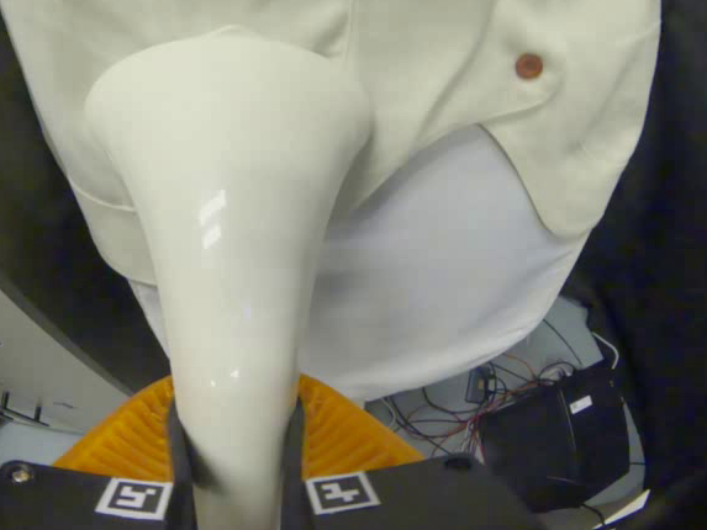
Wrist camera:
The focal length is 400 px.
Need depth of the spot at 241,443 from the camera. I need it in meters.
About 0.100 meters.
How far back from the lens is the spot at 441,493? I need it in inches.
Approximately 2.8 inches.
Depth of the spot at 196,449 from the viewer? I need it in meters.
Somewhere near 0.098 meters.
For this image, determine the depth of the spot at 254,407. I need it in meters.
Roughly 0.103 meters from the viewpoint.
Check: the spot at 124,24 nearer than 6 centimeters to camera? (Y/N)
N
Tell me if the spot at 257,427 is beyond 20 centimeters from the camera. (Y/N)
N
